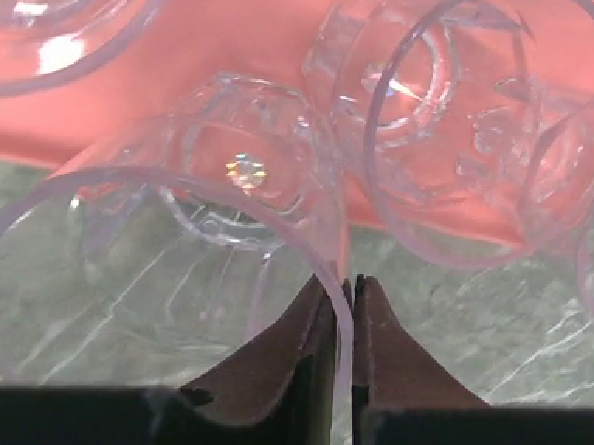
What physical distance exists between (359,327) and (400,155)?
0.473ft

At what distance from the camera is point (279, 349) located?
9.7 cm

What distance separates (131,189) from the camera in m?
0.221

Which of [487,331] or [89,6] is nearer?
[89,6]

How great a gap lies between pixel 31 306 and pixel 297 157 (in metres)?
0.106

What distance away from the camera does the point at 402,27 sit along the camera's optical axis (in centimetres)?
21.4

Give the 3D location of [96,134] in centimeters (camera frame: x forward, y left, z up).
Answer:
(22.1, 6.9, 3.1)

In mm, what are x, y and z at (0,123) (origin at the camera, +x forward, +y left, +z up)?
(212, 97, 33)

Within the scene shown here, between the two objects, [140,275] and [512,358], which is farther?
[512,358]

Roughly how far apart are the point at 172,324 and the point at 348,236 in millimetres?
84

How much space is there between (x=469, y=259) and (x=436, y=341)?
0.053 meters

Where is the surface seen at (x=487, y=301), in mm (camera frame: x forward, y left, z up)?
(310, -100, -42)

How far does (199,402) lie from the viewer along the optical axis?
75mm

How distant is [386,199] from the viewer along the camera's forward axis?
241 millimetres

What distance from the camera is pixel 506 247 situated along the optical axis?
0.954 ft

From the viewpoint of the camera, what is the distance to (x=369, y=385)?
0.081 meters

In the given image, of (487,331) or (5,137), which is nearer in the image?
(5,137)

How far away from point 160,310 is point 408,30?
13.6 cm

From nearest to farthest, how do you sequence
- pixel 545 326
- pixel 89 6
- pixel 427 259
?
pixel 89 6, pixel 427 259, pixel 545 326

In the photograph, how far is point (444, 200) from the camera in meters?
0.256

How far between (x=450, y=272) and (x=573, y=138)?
9.1cm

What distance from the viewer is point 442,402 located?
0.077 m

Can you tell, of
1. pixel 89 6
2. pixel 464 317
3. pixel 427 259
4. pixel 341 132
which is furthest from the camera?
pixel 464 317
